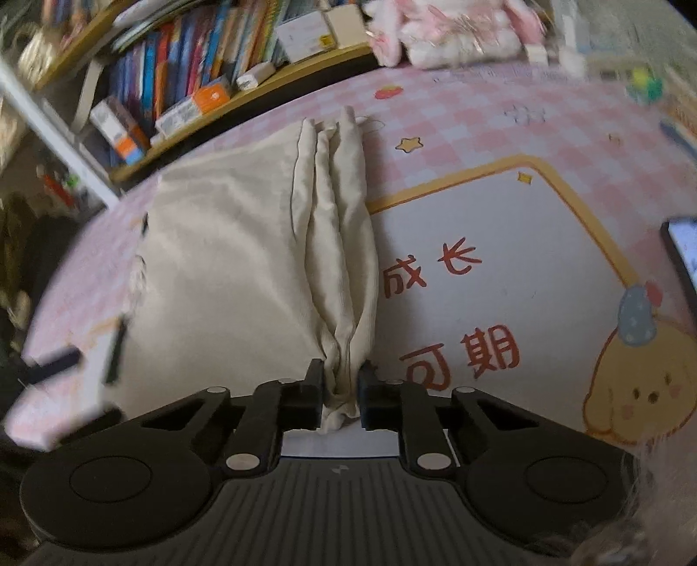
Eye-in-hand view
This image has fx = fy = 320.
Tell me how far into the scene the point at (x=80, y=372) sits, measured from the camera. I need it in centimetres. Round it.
28 centimetres
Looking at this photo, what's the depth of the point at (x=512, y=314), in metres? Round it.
0.16 metres
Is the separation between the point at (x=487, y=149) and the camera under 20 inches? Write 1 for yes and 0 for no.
1
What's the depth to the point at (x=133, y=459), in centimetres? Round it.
5 centimetres
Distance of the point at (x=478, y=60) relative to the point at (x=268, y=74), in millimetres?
330 millimetres
